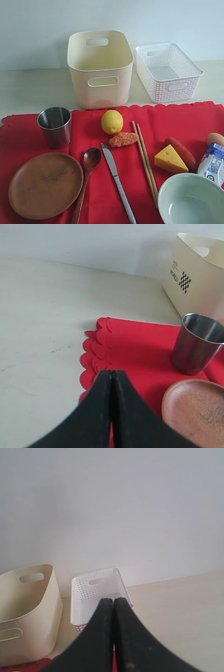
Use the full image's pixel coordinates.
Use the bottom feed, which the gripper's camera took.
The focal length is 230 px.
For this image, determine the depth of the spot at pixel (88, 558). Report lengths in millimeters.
699
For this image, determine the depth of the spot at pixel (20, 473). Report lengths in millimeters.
572
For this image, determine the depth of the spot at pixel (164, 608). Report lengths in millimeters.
631
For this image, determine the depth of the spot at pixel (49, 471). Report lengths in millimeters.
571
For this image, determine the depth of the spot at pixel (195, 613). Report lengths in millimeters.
594
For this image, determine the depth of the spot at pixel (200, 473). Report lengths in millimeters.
581
